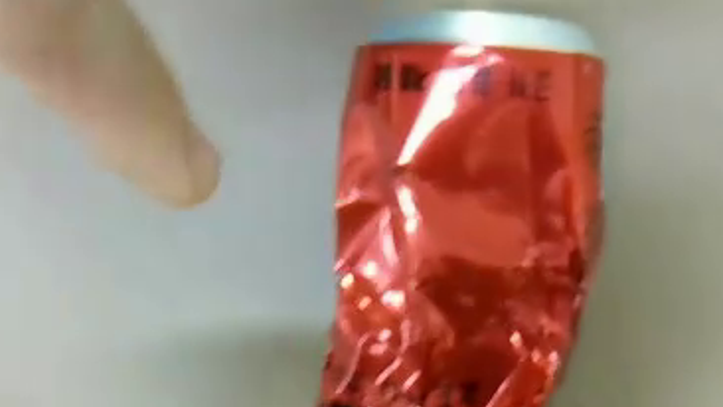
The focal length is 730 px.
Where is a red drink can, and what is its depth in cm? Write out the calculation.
Pixel: (463, 334)
Edge pixels: (335, 311), (573, 334)
Size in pixels = sqrt((573 - 335)^2 + (334 - 311)^2) = 239 px
Physical size ≈ 4.7 cm
Depth = focal length * physical size / size in pixels = 730 * 4.7 / 239 = 14.4 cm
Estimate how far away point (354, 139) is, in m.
0.135
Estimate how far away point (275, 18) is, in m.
0.175
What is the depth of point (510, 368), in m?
0.132
